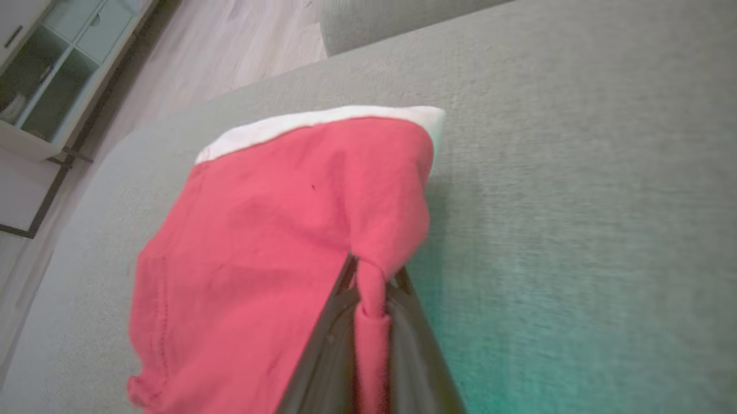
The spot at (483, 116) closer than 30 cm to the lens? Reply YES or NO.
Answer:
YES
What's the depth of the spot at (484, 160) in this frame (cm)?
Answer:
I'd estimate 14.4 cm.
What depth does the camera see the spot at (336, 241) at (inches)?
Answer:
Close to 4.2 in.
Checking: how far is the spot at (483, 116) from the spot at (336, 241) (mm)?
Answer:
Just about 113 mm.
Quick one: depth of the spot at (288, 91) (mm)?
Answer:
It's roughly 262 mm from the lens.
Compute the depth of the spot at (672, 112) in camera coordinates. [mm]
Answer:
Roughly 117 mm.
